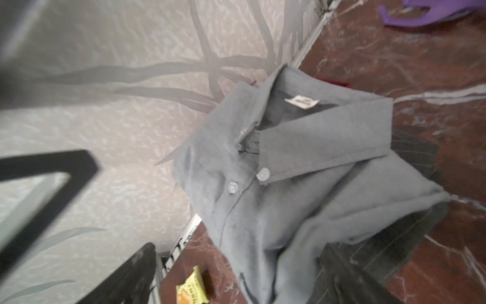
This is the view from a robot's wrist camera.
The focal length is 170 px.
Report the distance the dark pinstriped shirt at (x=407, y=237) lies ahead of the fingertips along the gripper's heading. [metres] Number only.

0.024

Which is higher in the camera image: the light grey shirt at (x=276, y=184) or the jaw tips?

the light grey shirt at (x=276, y=184)

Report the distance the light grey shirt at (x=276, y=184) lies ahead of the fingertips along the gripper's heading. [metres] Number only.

0.065

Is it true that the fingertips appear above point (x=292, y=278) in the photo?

yes

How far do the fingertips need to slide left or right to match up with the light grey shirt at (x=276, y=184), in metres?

0.038 right

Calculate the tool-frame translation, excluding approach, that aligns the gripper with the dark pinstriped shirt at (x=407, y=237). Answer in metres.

0.129 right / 0.022 down

